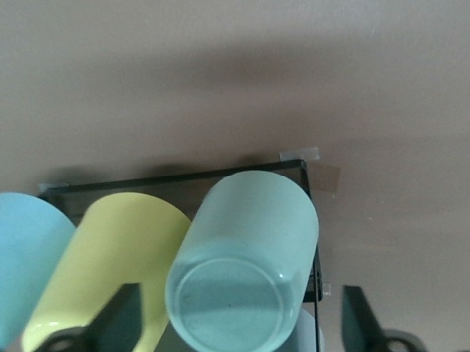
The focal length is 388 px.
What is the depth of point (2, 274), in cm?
19.9
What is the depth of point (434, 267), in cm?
33.5
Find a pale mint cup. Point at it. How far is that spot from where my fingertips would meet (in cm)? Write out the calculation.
Where the fingertips would meet: at (245, 298), depth ≈ 16.4 cm
Pale mint cup: at (243, 261), depth ≈ 15.0 cm
Ahead = object depth − fingertip depth = 15.0 − 16.4 = -1.4 cm
Right of the fingertips ≈ 0.0 cm
Down from the fingertips ≈ -1.9 cm
Distance = √(ahead² + right² + down²) = √((-1.4)² + 0.0² + (-1.9)²) = 2.4 cm
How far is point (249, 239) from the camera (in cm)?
15.6
